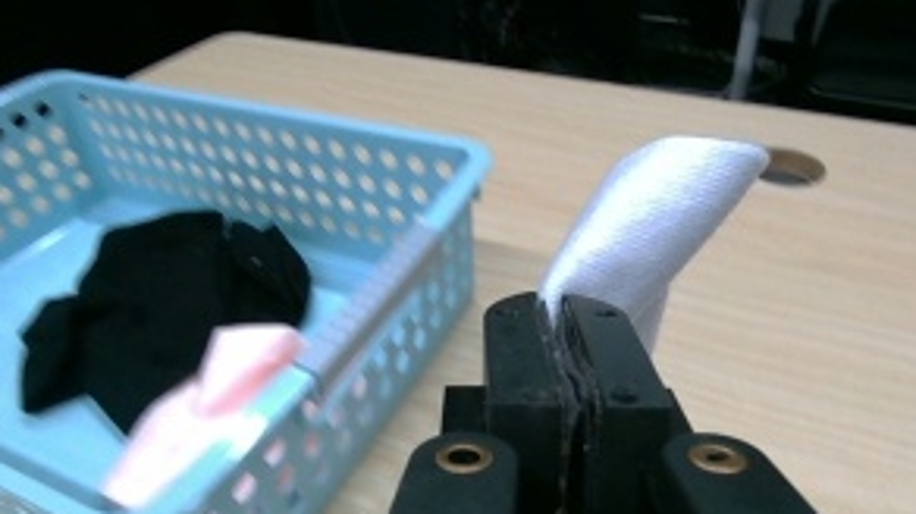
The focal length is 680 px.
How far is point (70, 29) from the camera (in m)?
1.280
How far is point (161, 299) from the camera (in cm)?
33.0
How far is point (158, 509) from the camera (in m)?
0.170
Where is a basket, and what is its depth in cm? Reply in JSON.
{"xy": [105, 152], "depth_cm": 41.7}
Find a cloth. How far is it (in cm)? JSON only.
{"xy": [192, 274], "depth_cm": 34.3}
